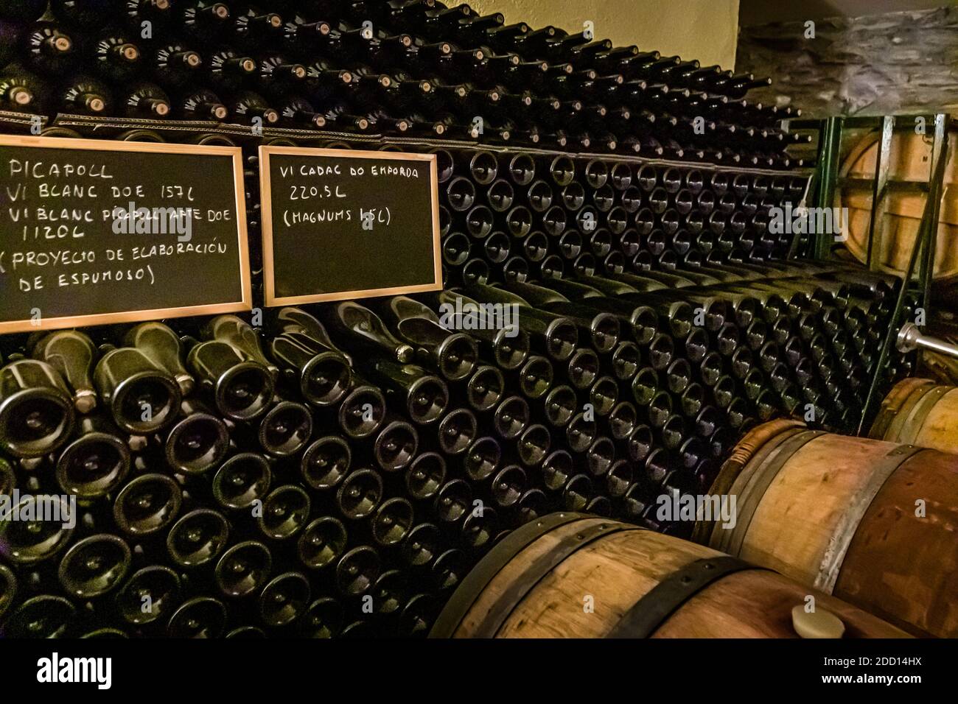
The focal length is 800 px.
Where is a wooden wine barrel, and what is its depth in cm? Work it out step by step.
Location: (629, 590)
Opposite edges: (465, 579), (906, 636)
Span in pixels = sqrt((906 - 465)^2 + (636 - 579)^2) = 445 px
Actual span: about 79.1 cm
Depth = focal length * actual span / span in pixels = 800 * 79.1 / 445 = 142.2 cm
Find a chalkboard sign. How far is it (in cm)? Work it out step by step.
Location: (348, 223)
Opposite edges: (264, 222), (438, 227)
Span in pixels = sqrt((438 - 264)^2 + (227 - 222)^2) = 174 px
Actual span: about 36.6 cm
Depth = focal length * actual span / span in pixels = 800 * 36.6 / 174 = 168.3 cm
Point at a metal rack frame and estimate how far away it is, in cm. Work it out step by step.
Location: (877, 210)
Opposite edges: (862, 429), (874, 118)
Span in pixels = sqrt((874 - 862)^2 + (429 - 118)^2) = 311 px
Actual span: about 116.1 cm
Depth = focal length * actual span / span in pixels = 800 * 116.1 / 311 = 298.6 cm
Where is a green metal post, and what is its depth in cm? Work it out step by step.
Location: (913, 261)
Opposite edges: (861, 433), (942, 140)
Span in pixels = sqrt((942 - 861)^2 + (433 - 140)^2) = 304 px
Actual span: about 107.0 cm
Depth = focal length * actual span / span in pixels = 800 * 107.0 / 304 = 281.6 cm
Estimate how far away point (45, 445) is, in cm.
119.9
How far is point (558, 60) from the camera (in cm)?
204.2
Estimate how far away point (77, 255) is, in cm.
139.1
